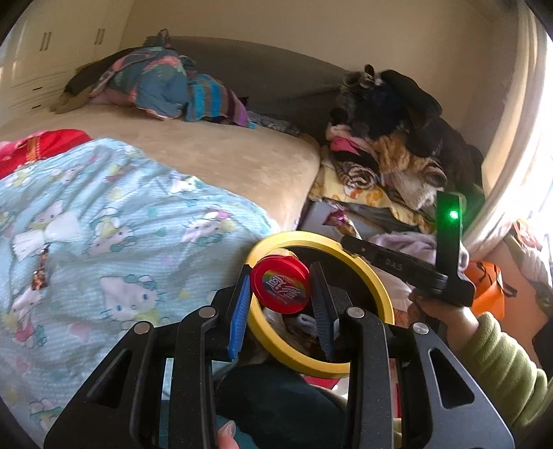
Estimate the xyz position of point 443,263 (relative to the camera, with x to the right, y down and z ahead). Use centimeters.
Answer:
(16.4, 4.0, 16.6)

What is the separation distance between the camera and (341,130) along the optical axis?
993 mm

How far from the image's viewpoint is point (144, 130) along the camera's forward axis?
74.9 cm

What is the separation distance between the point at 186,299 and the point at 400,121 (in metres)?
1.122

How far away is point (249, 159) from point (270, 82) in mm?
1028

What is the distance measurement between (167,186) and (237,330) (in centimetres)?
42.1

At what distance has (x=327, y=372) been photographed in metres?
0.211

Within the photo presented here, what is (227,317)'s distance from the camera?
77 millimetres

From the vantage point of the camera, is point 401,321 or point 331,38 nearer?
point 401,321

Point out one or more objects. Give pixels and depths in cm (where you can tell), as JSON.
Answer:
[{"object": "green sleeve", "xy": [509, 370]}, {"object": "red tub", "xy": [280, 283], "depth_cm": 11.3}]

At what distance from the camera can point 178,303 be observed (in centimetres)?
24.3

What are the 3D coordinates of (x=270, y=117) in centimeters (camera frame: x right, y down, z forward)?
(-4.7, -78.5, 147.2)

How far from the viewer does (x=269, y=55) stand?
4.365 ft

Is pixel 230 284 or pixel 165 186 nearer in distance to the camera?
pixel 230 284

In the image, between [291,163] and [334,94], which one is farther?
[334,94]

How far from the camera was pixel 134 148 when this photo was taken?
549mm

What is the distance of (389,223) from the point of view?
1032 millimetres

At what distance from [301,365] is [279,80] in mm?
1676
